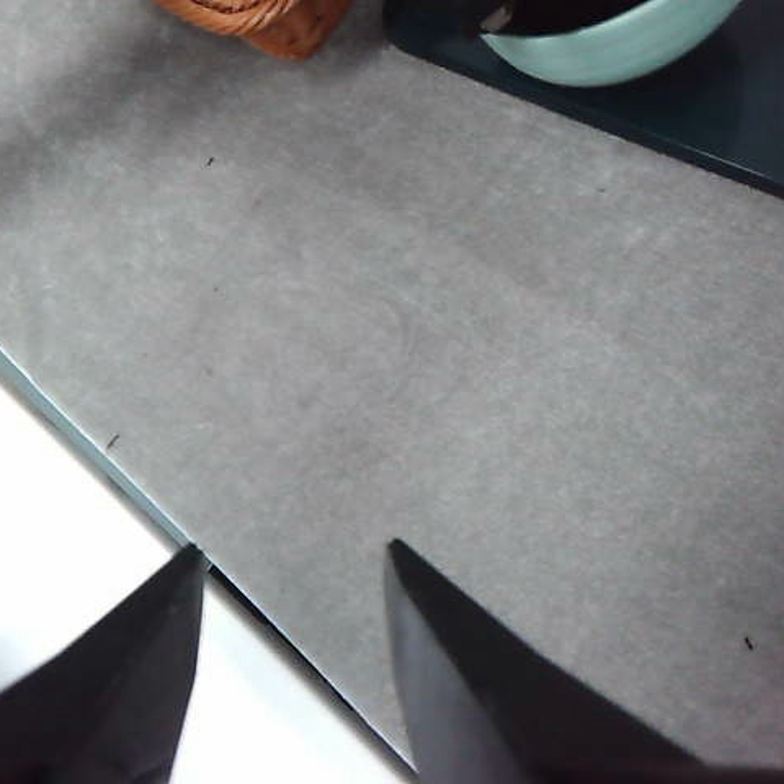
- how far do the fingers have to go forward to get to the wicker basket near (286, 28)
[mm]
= 294
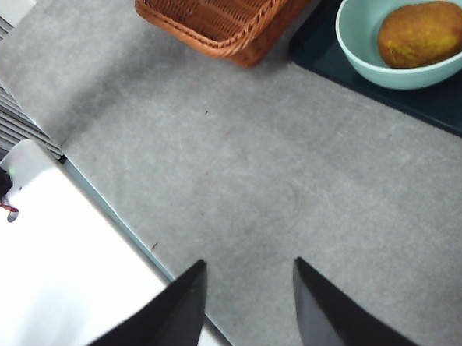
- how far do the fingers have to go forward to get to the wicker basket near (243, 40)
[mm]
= 255
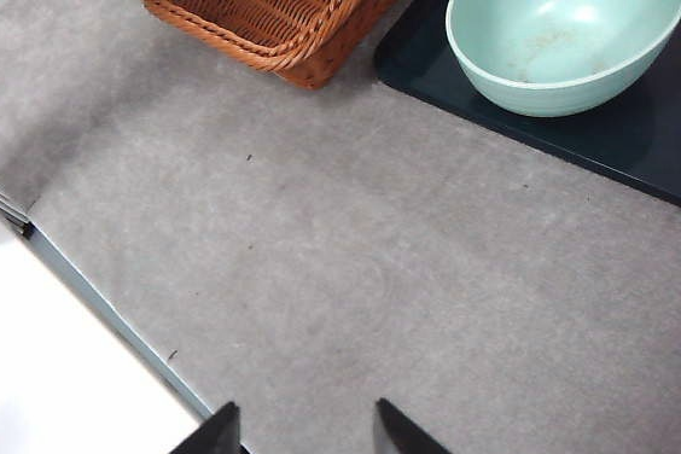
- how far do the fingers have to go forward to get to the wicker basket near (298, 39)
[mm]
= 277
